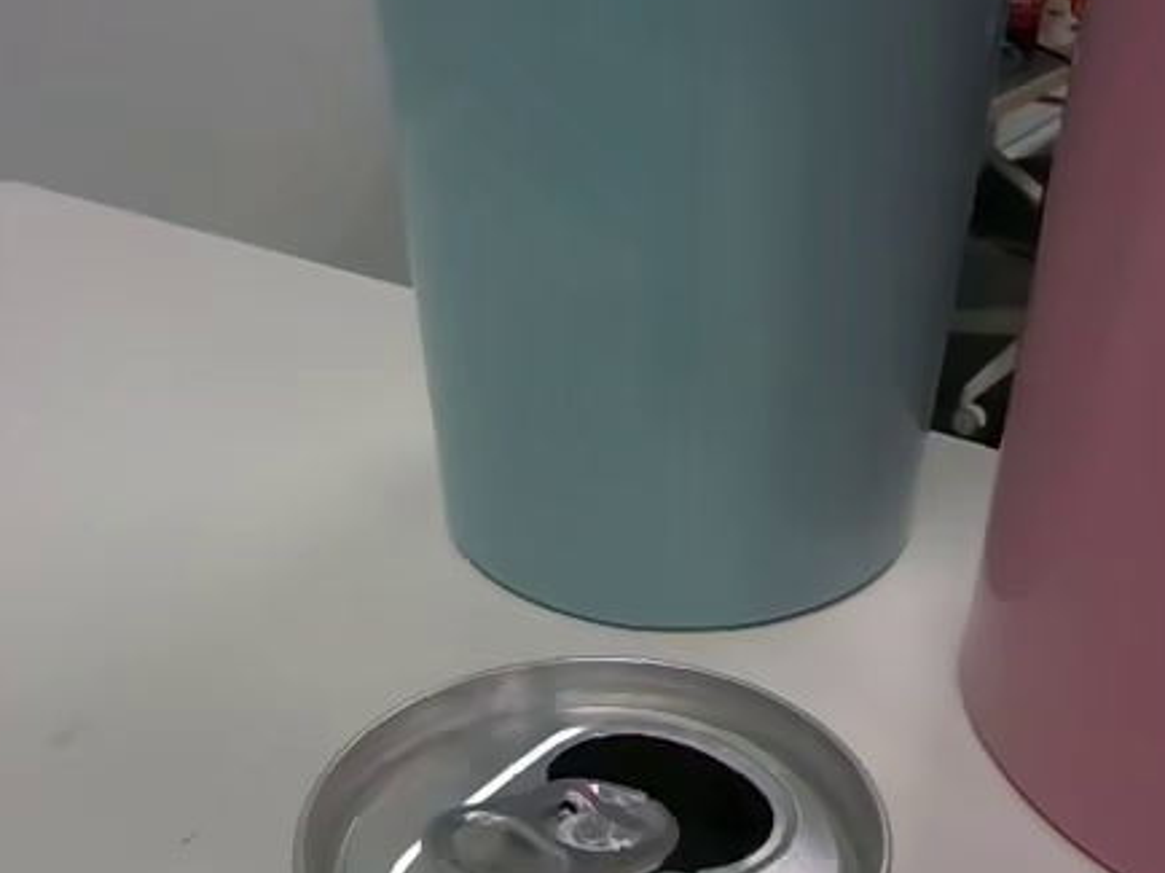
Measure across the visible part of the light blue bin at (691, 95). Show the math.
Physical size: about 13.3 cm
Edges: (403, 162), (975, 162)
Size in the image = 975 - 403 = 572 px
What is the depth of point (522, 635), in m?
0.28
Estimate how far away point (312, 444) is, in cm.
38.0
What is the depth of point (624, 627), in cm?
28.6
